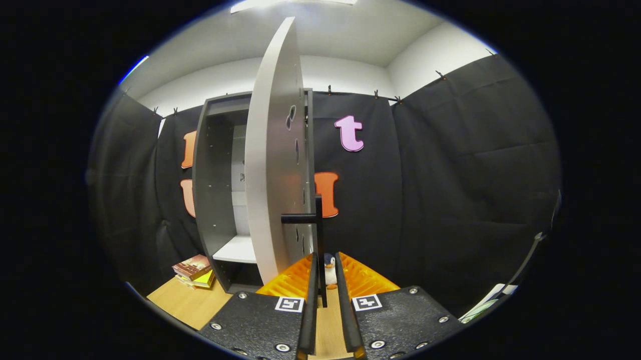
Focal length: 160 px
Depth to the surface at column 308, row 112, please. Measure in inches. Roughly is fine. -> Somewhere near 17 inches.
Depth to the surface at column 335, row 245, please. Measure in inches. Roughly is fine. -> Somewhere near 38 inches.
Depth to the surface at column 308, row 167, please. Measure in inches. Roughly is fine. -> Somewhere near 17 inches.
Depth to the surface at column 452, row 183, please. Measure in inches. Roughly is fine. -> Somewhere near 28 inches.
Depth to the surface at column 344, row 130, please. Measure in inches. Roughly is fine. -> Somewhere near 39 inches.
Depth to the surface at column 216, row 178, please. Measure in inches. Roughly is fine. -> Somewhere near 21 inches.
